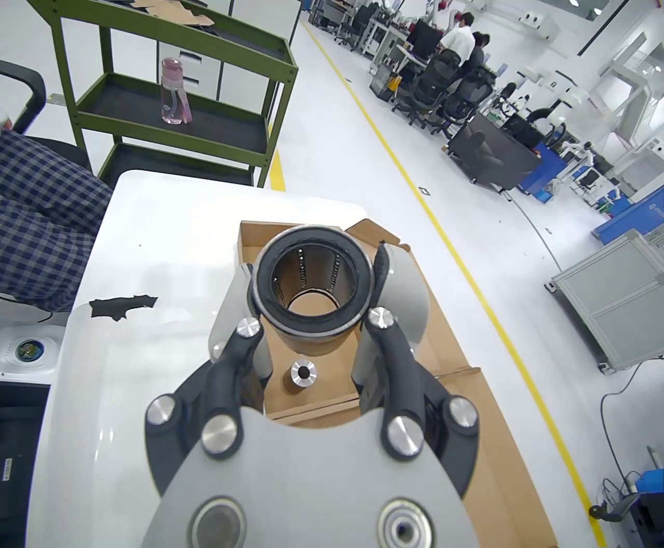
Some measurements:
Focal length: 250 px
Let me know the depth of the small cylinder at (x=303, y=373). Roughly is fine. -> 353 mm
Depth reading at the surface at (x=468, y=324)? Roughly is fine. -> 1486 mm
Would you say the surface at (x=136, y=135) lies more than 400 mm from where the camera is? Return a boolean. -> True
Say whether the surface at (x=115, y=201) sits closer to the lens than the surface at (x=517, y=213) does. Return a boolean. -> True
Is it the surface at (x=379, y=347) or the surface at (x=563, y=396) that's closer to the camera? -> The surface at (x=379, y=347)
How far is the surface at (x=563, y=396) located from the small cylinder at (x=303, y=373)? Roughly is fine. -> 1993 mm
